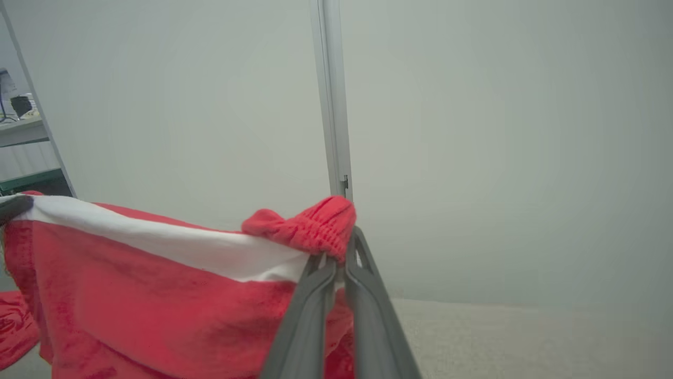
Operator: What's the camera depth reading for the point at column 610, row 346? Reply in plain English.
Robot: The depth of the point at column 610, row 346 is 287 millimeters.
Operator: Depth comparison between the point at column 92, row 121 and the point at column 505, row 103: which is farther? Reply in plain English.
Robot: Seen from the camera, of the point at column 92, row 121 and the point at column 505, row 103 the further one is the point at column 92, row 121.
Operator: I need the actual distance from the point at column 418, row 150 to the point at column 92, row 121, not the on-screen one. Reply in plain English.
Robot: The vector from the point at column 418, row 150 to the point at column 92, row 121 has a length of 988 millimeters.
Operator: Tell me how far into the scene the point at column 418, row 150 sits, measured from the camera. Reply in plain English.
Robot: The photo places the point at column 418, row 150 at a depth of 567 millimeters.
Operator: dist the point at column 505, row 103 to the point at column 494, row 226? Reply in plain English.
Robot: The actual distance between the point at column 505, row 103 and the point at column 494, row 226 is close to 258 millimeters.
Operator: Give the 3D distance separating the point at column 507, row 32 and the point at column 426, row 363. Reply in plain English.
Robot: The distance of the point at column 507, row 32 from the point at column 426, row 363 is about 558 millimeters.
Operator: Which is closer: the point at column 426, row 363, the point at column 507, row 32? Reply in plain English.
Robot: Depth-wise, of the point at column 426, row 363 and the point at column 507, row 32, the nearer is the point at column 426, row 363.
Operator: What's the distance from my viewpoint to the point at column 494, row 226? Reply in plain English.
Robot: The depth of the point at column 494, row 226 is 579 millimeters.
